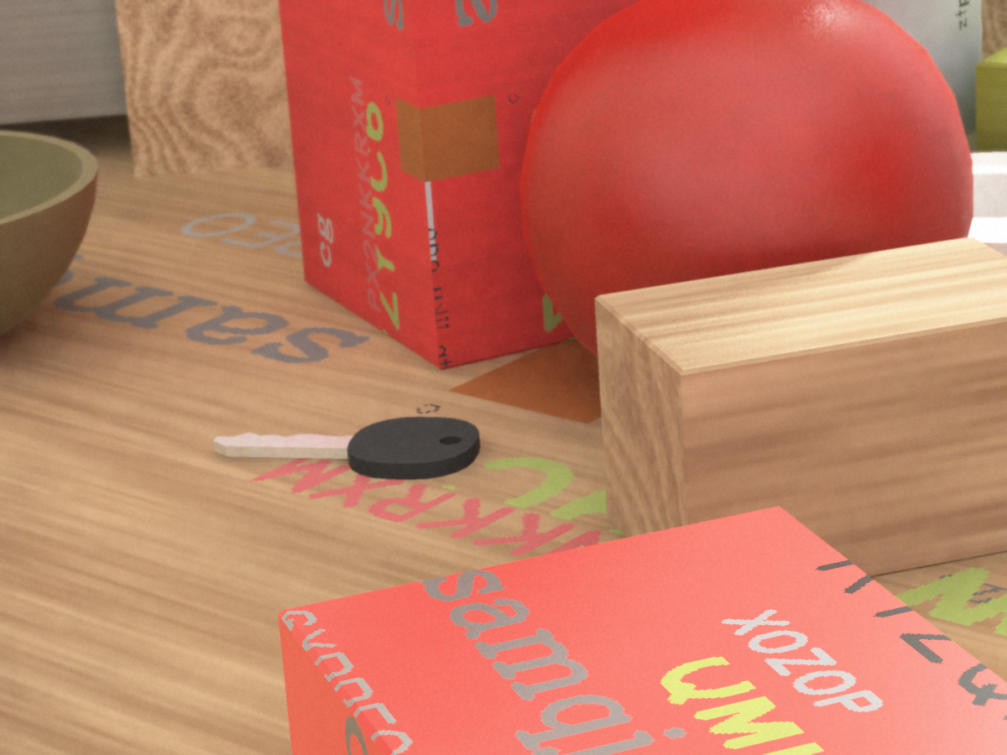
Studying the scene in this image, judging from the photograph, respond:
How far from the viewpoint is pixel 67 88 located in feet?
2.294

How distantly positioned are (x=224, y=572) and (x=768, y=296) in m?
0.098

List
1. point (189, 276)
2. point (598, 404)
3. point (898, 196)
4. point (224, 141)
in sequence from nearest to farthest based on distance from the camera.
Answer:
point (898, 196)
point (598, 404)
point (189, 276)
point (224, 141)

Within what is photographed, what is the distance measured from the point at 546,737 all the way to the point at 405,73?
0.704 feet

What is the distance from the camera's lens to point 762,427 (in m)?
0.426

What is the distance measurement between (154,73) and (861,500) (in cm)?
29.6

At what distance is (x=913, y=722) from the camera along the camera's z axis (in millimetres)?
335

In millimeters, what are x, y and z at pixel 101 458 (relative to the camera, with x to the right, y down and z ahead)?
(-72, 14, 510)

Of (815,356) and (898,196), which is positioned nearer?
(815,356)

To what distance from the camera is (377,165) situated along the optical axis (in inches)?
21.60

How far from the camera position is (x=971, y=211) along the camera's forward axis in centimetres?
50.2

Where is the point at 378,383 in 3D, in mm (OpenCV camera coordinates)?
(-24, 1, 538)

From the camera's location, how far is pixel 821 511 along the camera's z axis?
43.3cm

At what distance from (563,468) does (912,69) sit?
0.298 ft

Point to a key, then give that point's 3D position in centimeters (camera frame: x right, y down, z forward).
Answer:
(375,447), at (-2.2, 1.2, 49.8)

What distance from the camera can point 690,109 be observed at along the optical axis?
47.5 centimetres

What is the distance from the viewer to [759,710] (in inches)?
13.41

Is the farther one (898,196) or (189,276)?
(189,276)
